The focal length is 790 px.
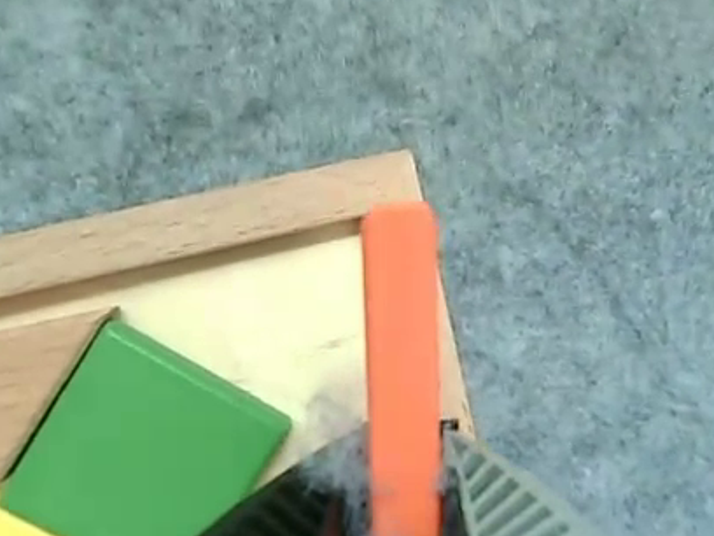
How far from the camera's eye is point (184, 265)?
0.14 meters

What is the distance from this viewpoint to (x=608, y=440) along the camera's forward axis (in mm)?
150

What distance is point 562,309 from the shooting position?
5.89 inches

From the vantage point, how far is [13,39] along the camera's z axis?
0.473 feet

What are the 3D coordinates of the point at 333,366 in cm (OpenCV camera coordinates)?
(-0.4, 1.8, 14.5)

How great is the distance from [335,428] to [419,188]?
0.152 feet

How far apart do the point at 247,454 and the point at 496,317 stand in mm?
52

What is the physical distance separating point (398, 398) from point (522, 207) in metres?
0.06

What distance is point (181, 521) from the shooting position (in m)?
0.14

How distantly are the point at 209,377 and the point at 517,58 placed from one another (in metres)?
0.08

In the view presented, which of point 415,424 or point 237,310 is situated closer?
point 415,424

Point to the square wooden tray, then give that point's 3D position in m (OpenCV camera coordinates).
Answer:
(130, 230), at (-0.037, -0.006, 0.136)

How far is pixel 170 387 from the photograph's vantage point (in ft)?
0.44

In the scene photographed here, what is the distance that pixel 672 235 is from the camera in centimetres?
15.1

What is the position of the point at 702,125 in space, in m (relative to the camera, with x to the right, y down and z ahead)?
(0.067, -0.028, 0.151)

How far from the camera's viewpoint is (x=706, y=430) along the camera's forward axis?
151 mm
